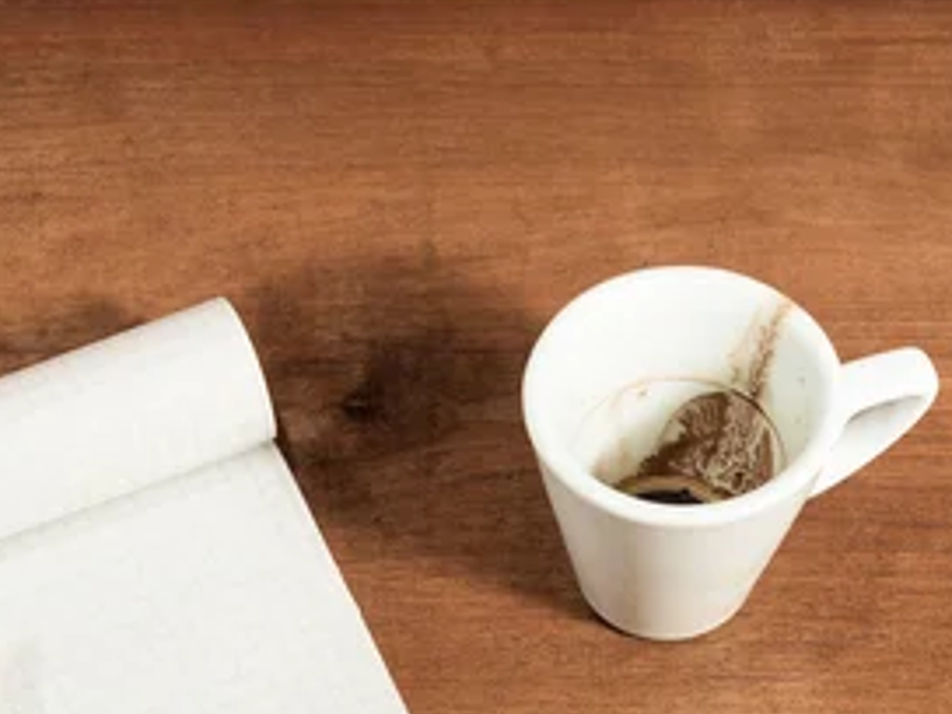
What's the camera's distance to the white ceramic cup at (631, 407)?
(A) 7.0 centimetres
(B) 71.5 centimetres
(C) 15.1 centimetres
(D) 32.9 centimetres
(B) 71.5 centimetres
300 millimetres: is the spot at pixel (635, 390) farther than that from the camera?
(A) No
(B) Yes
(B) Yes
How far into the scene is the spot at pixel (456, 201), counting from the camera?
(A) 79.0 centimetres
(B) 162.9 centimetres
(A) 79.0 centimetres
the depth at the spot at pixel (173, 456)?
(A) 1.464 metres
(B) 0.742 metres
(B) 0.742 metres
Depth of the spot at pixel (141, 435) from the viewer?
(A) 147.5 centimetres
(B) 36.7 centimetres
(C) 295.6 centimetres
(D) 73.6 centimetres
(D) 73.6 centimetres
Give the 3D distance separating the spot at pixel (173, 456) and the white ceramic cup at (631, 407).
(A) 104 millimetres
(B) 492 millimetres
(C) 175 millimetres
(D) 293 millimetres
(A) 104 millimetres
